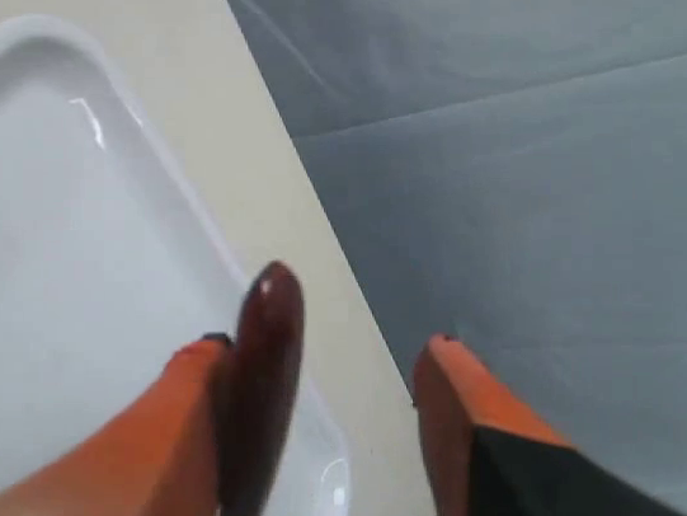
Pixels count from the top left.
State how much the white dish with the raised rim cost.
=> The photo can't tell me its price.
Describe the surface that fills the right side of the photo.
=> It is a smooth grey surface with a few faint creases or seams running across it.
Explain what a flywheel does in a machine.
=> A flywheel stores rotational energy and helps keep a machine's speed steady.
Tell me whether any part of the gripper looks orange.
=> Yes, parts of it are orange.
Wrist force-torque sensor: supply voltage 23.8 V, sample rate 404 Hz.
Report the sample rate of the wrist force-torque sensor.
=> The wrist force-torque sensor's sample rate is 404 Hz.
Given the point at (229, 146) and the spot at pixel (260, 374), return the one farther from the camera.
=> point at (229, 146)
